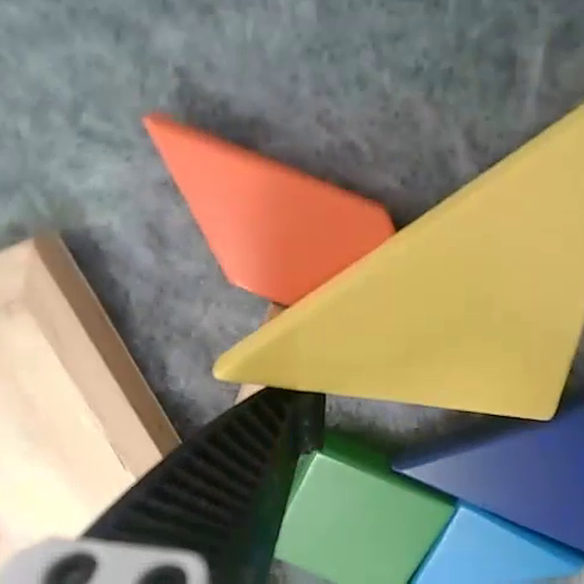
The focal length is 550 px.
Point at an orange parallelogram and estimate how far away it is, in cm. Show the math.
Pixel: (268, 213)
Edges: (226, 277), (274, 160)
Size in pixels = √((274 - 226)² + (277 - 160)²) = 126 px
Actual size ≈ 2.7 cm
Depth = focal length · actual size / size in pixels = 550 · 2.7 / 126 = 11.8 cm
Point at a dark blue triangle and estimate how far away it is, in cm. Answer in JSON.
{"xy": [528, 469], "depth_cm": 12.7}
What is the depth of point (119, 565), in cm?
7.0
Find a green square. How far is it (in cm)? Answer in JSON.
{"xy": [353, 517], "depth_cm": 13.7}
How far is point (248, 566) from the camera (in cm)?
8.6
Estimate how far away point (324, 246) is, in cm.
11.3
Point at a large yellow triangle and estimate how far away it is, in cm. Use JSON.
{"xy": [466, 303], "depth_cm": 11.3}
